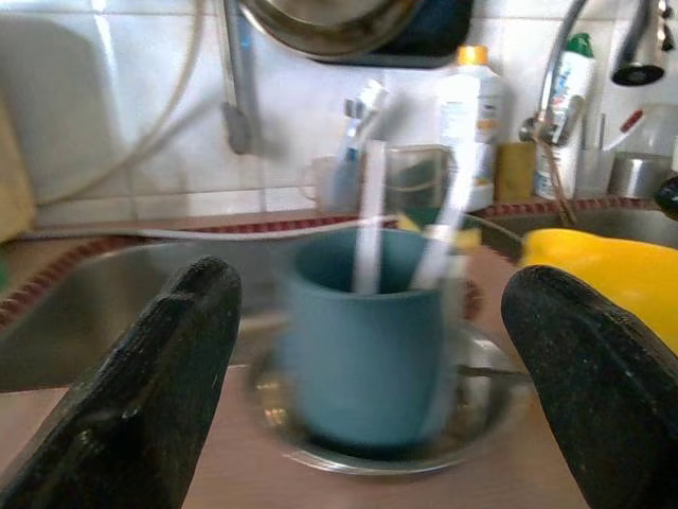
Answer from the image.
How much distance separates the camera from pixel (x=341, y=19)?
approximately 20.9 inches
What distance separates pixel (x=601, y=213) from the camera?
approximately 27.2 inches
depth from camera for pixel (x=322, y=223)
approximately 24.1 inches
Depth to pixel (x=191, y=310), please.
approximately 3.0 inches
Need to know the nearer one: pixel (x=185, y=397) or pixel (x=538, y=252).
pixel (x=185, y=397)
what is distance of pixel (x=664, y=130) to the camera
approximately 27.3 inches
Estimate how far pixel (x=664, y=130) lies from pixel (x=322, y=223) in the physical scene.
approximately 23.1 inches
